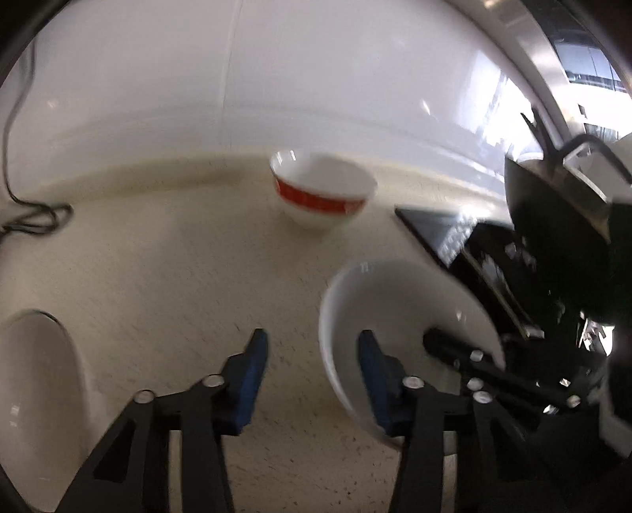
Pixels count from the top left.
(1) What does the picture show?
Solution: It shows a two-part robot gripper above a kitchen counter with bowls, beside what looks like a stove.
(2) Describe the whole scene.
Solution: A robot's dark gripper reaches over a speckled beige counter with several light-coloured bowls on it, one of them marked with a red band. Shiny white tiles line the wall behind, and a black cable hangs at the left. On the right are a black stove-like appliance and a dark pan or pot.
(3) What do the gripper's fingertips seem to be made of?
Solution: Dark plastic or rubber
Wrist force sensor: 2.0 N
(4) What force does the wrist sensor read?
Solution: The wrist force sensor reads 2.0 N.
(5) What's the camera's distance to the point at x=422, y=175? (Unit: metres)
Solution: 0.354 meters from the camera.
